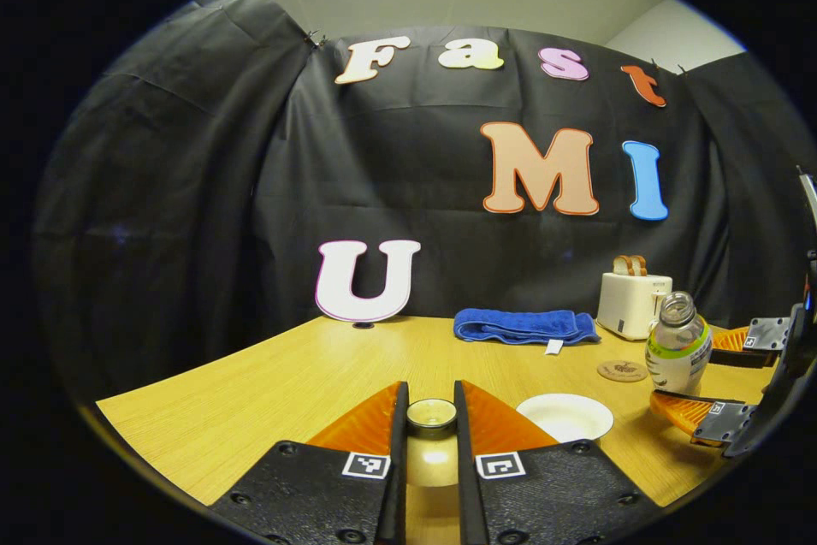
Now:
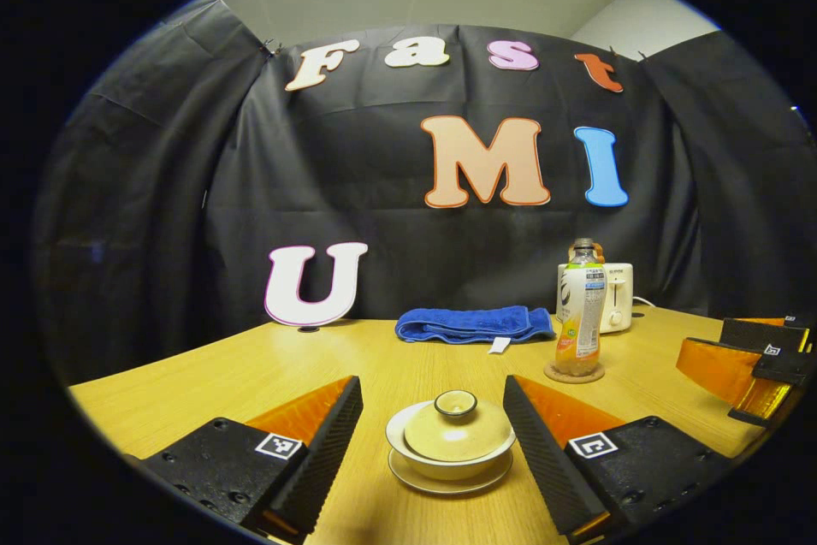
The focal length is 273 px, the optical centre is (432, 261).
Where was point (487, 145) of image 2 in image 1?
[543, 154]
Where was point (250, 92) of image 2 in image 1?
[297, 83]
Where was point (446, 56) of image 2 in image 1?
[500, 61]
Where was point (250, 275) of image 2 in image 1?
[299, 267]
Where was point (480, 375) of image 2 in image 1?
[544, 375]
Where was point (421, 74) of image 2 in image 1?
[476, 77]
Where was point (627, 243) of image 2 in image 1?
[665, 256]
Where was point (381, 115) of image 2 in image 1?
[437, 115]
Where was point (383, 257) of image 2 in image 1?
[435, 256]
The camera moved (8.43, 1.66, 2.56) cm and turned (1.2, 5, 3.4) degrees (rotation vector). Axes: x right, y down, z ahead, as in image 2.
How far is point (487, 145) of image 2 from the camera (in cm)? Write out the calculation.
Same point in image 1: (543, 154)
Lens distortion: too large to triangulate
Estimated depth: about 72.9 cm
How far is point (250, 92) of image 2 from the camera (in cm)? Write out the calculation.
Same point in image 1: (297, 83)
Lens distortion: too large to triangulate
Estimated depth: about 71.6 cm
